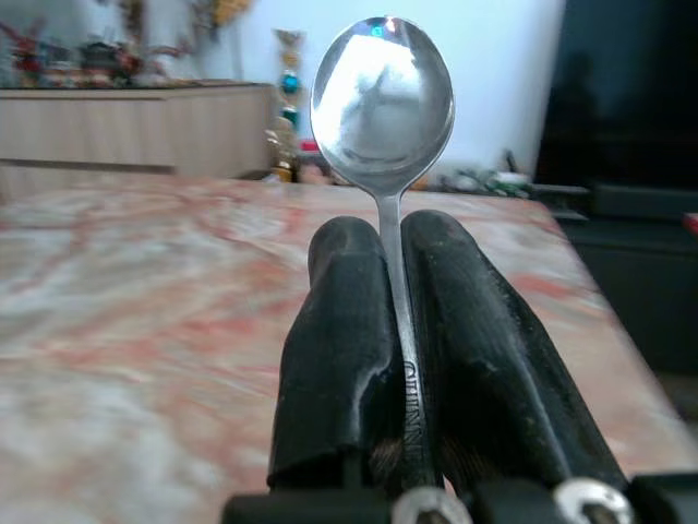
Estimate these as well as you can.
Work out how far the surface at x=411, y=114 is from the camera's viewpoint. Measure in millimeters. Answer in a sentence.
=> Relative to the camera, the surface at x=411, y=114 sits at a depth of 119 millimeters.
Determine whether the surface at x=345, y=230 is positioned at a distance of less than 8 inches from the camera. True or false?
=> True
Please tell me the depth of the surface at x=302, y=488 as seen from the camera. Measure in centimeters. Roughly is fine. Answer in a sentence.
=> The camera is separated from the surface at x=302, y=488 by 6 centimeters.
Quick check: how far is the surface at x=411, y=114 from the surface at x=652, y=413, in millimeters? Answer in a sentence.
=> The actual distance between the surface at x=411, y=114 and the surface at x=652, y=413 is close to 303 millimeters.
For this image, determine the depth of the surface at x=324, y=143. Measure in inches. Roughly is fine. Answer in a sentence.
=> The estimated depth of the surface at x=324, y=143 from the camera is 5 inches.
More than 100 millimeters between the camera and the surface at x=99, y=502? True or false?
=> True
